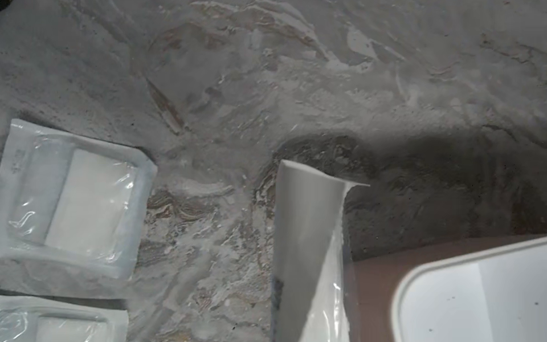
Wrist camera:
Please report how much more distance separates the camera from point (244, 66) than from point (518, 336).
=> 11.5 cm
how far between point (440, 303) and point (518, 336)
=> 5.8 cm
Compare point (213, 341) with point (440, 303): which one is closer to the camera?
=> point (440, 303)
How far is point (213, 341) to point (448, 92)?
=> 30.6 cm
